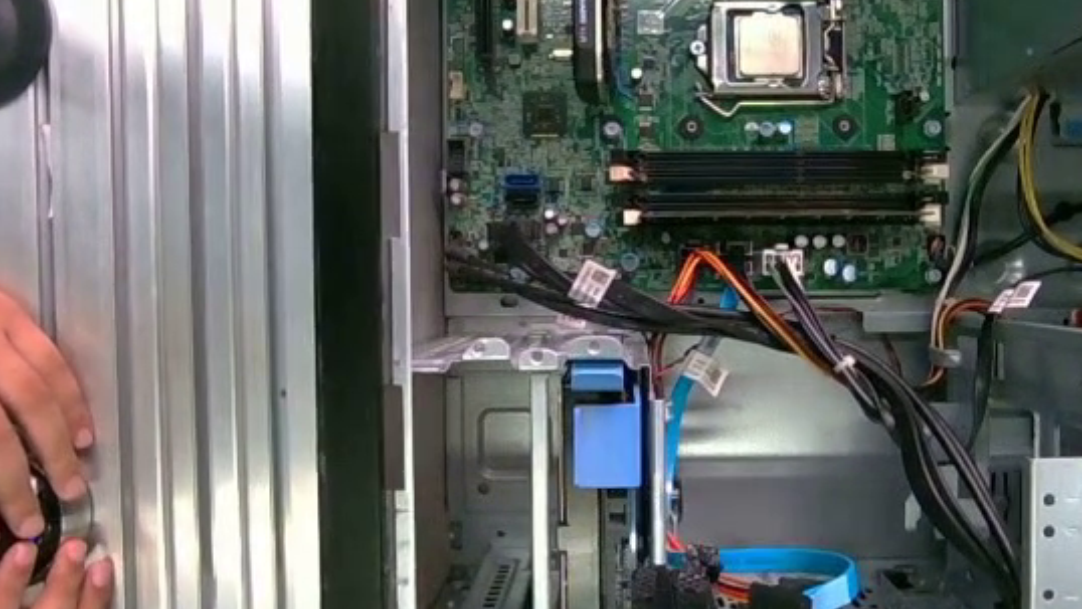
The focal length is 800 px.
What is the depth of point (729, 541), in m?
0.41
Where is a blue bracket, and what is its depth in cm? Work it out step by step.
Location: (608, 425)
Edge pixels: (604, 360), (604, 487)
Apparent size = 487 - 360 = 127 px
Real size ≈ 4.0 cm
Distance from the camera = focal length × real size / apparent size = 800 × 4.0 / 127 = 25.2 cm
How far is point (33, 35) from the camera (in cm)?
39.9
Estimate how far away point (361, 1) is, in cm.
23.0
